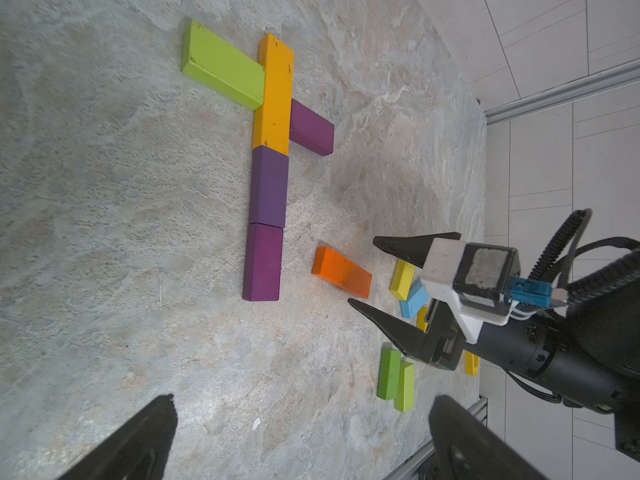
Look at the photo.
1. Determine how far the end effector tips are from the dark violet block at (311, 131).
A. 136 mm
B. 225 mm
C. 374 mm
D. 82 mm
B
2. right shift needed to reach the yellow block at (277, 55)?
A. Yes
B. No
B
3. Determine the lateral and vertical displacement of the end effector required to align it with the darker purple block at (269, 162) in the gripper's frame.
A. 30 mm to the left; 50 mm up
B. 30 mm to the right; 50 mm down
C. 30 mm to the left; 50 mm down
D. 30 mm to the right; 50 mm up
A
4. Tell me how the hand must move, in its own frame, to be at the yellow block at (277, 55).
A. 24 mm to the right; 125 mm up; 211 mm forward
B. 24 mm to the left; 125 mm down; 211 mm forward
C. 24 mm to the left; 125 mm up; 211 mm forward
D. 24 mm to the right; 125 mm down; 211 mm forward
C
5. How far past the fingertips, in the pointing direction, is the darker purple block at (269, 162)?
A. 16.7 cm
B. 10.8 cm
A
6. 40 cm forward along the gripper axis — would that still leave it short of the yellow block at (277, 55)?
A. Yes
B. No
B
